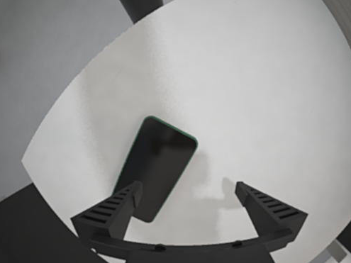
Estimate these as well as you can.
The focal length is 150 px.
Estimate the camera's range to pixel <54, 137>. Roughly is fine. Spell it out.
Eighteen centimetres.
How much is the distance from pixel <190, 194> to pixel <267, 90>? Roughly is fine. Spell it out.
Seventeen centimetres.
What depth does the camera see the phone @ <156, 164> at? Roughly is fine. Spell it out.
Seventeen centimetres.
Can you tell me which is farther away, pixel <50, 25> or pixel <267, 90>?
Pixel <50, 25>.
